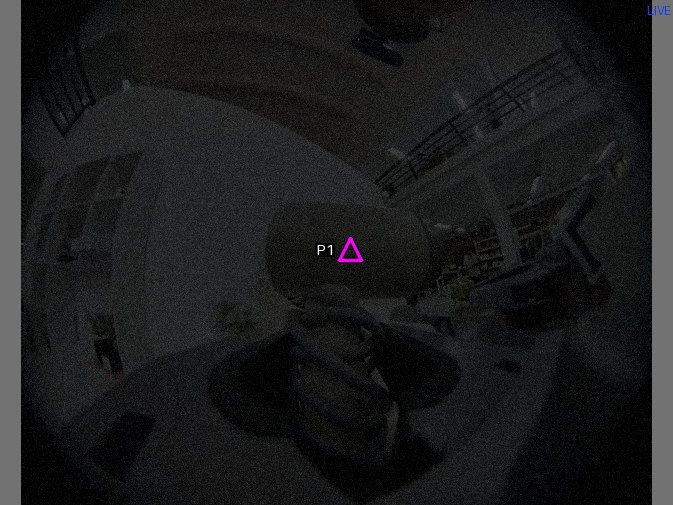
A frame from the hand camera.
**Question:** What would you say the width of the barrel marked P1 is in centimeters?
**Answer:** 5.9

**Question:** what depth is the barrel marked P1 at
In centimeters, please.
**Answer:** 9.4

